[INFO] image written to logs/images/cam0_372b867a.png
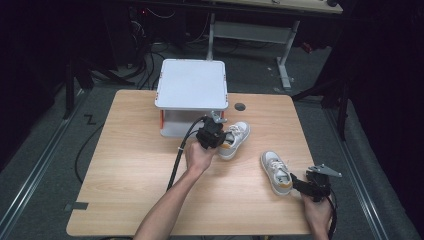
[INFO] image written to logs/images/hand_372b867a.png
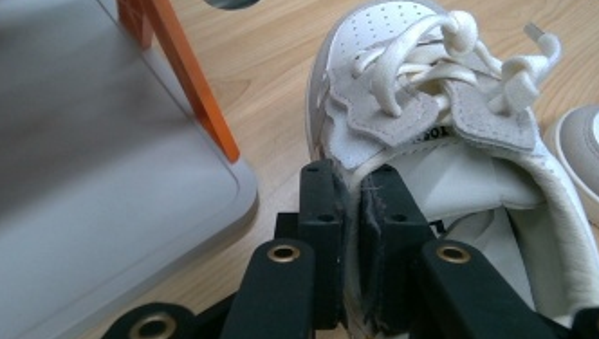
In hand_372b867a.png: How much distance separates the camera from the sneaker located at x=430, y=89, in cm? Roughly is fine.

11

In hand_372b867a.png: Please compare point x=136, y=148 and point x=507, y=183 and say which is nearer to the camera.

point x=507, y=183

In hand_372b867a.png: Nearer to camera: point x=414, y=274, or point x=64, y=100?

point x=414, y=274

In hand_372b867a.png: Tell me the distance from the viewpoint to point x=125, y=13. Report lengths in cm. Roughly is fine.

24

